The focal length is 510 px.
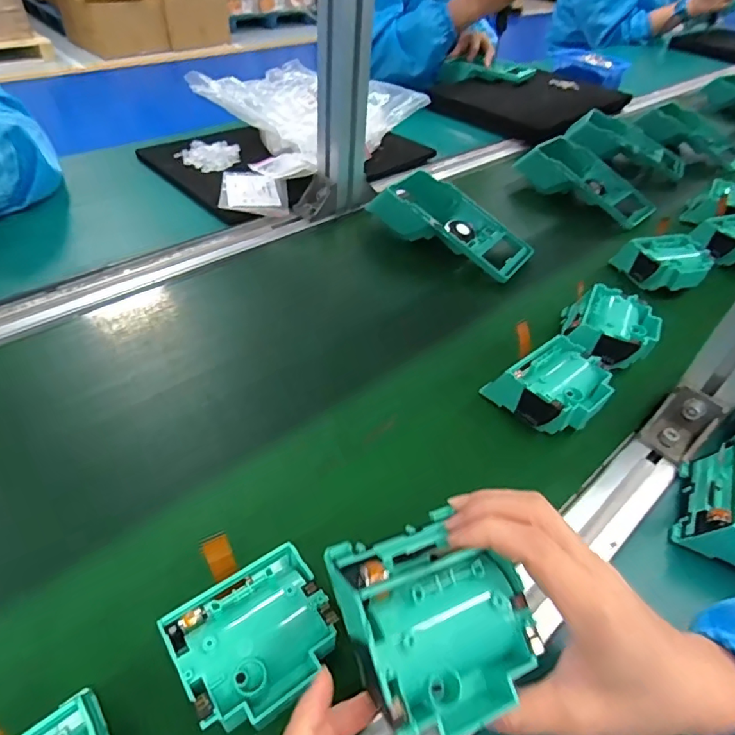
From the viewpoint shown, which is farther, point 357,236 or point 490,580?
point 357,236

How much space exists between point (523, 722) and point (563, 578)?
0.065 meters

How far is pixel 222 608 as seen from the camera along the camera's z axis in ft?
0.836

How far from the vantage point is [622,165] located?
0.830 meters

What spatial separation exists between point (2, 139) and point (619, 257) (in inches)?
26.44

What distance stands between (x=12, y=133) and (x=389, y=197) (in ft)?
1.313

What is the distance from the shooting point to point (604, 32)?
164.7 centimetres

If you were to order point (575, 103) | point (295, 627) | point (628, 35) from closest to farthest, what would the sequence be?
1. point (295, 627)
2. point (575, 103)
3. point (628, 35)

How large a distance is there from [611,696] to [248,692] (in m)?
0.156

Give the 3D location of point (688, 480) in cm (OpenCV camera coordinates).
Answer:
(22.7, 8.0, 36.1)

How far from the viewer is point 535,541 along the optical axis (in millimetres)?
214

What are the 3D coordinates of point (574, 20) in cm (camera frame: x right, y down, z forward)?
(70.7, -118.3, 173.7)

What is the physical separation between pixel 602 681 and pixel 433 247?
47.7cm

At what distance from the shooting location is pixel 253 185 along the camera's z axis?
2.061ft

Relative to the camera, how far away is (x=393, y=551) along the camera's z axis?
0.236m

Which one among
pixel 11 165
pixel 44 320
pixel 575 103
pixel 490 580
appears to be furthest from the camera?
pixel 575 103

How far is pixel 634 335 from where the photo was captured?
0.438 meters

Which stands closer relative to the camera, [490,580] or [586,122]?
[490,580]

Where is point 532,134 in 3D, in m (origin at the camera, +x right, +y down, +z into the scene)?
(0.275, -0.390, 0.854)

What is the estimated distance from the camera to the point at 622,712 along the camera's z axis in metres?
0.207

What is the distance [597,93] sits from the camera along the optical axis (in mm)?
1045

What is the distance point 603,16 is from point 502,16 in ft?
3.171

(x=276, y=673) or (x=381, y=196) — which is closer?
(x=276, y=673)
